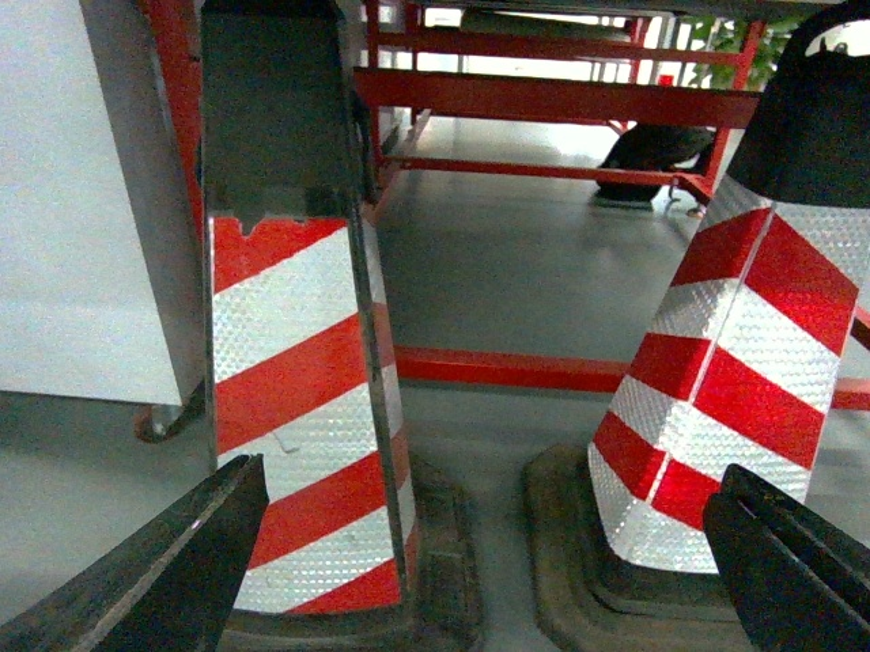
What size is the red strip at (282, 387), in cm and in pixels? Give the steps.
True span ≈ 13.7 cm
Endpoints: (216, 422), (362, 347)
Span in pixels = √((362 - 216)² + (422 - 347)²) = 164 px
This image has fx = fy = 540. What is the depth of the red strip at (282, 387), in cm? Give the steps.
Depth = focal length × true span / span in pixels = 540 × 13.7 / 164 = 45.1 cm
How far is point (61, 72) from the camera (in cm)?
60.9
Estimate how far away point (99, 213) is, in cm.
68.7
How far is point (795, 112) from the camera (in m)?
0.439
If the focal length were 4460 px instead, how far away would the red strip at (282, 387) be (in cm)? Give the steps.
Depth = focal length × true span / span in pixels = 4460 × 13.7 / 164 = 372.6 cm
